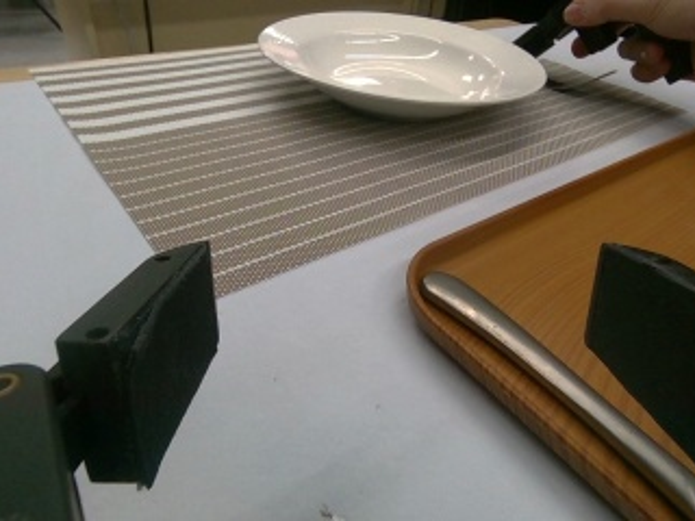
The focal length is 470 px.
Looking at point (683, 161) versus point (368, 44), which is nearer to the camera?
point (683, 161)

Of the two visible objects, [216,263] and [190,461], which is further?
[216,263]

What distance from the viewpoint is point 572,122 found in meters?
0.367

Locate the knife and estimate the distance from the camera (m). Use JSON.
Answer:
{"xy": [557, 385], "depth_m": 0.157}

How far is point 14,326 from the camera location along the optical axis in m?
0.169

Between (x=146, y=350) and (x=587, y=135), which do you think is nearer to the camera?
(x=146, y=350)

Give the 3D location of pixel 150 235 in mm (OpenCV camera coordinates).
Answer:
(-89, -11, 215)

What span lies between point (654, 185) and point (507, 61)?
15.5 centimetres

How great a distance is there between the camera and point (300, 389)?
0.159 metres

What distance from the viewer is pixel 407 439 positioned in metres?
0.148

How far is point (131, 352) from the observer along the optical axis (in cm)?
6.4

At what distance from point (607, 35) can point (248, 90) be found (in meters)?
0.296

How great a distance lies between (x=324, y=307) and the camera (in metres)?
0.190

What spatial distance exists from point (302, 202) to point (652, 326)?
186 millimetres

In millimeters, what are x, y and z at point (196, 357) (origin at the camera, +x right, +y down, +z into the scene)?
(-28, 18, 88)

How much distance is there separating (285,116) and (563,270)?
0.684 feet

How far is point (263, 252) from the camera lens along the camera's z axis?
0.696 ft

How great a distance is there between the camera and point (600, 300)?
0.097 meters
